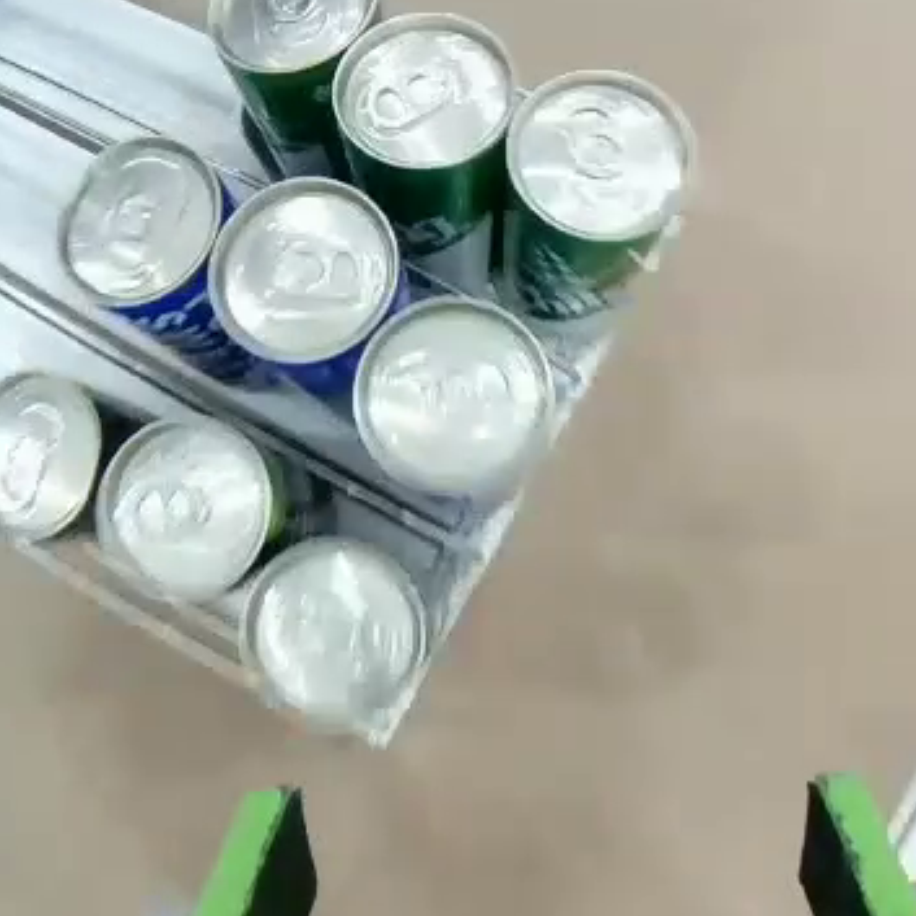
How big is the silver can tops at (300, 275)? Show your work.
Real span ~ 5.2 cm
Opposite edges: (242, 344), (366, 198)
Span in the image = sqrt((366 - 242)**2 + (344 - 198)**2) = 192 px
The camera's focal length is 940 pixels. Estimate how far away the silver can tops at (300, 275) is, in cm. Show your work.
Depth = focal length * real span / span in the image = 940 * 5.2 / 192 = 25.5 cm
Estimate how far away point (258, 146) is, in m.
0.31
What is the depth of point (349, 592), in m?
0.25
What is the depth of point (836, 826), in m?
0.13
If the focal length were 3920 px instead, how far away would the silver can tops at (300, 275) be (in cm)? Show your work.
Depth = focal length * real span / span in the image = 3920 * 5.2 / 192 = 106.2 cm
